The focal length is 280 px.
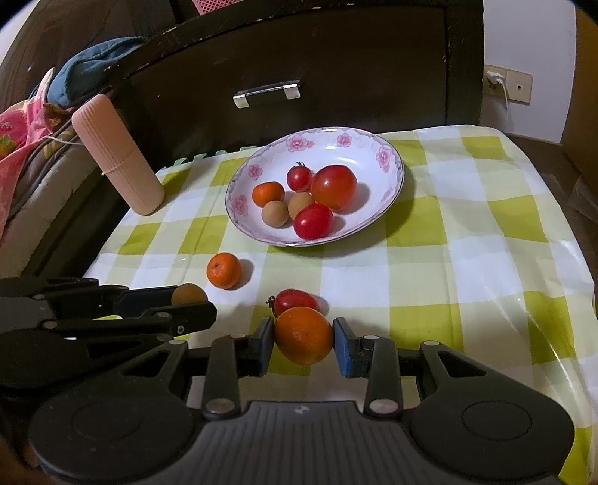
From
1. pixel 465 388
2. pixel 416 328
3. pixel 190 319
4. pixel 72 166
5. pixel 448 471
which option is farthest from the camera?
pixel 72 166

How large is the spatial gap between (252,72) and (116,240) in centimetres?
30.6

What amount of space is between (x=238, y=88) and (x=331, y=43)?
0.142 metres

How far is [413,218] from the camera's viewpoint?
0.248 meters

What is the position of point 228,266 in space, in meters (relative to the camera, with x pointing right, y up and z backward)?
(-0.064, -0.006, -0.241)

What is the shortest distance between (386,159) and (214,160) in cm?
26.5

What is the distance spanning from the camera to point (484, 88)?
1.675 feet

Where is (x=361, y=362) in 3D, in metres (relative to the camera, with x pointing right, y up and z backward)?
(0.022, -0.038, -0.097)

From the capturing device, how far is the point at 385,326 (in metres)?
0.200

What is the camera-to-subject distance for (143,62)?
28.9 cm

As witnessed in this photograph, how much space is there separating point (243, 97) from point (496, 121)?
0.701m

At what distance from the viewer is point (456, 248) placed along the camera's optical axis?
21.5cm

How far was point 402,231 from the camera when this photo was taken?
0.802 ft

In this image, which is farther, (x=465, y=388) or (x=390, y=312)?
(x=390, y=312)

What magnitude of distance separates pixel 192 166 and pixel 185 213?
11.8 cm

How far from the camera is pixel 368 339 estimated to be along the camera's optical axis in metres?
0.100

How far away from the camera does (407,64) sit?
250mm

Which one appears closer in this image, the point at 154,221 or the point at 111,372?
the point at 111,372

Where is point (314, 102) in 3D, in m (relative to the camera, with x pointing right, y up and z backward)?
(0.017, 0.207, -0.323)

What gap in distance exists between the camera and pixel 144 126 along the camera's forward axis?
1.293ft

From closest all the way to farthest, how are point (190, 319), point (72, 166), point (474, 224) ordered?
point (190, 319) < point (474, 224) < point (72, 166)

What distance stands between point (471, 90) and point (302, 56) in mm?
213

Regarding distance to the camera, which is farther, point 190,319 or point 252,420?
point 190,319
